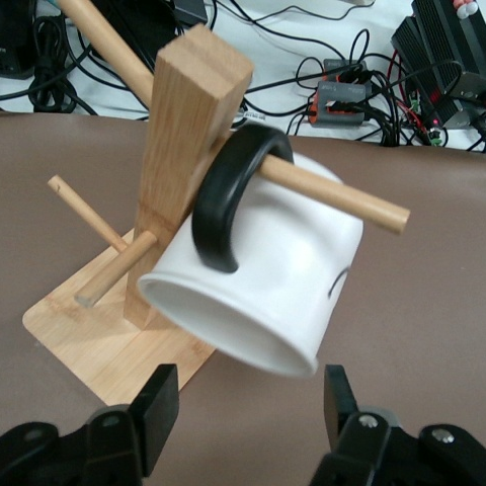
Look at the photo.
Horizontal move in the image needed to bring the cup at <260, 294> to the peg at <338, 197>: right.
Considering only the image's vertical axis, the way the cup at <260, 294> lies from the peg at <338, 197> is down.
